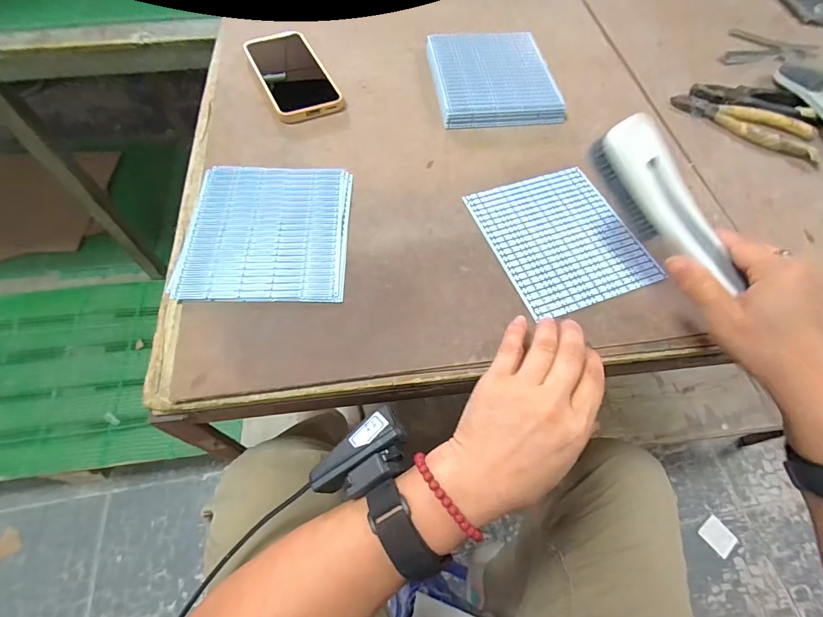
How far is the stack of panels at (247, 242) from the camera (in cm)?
37.6
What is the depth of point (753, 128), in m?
0.46
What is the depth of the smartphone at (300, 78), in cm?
49.1
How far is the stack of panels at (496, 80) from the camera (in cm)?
49.8
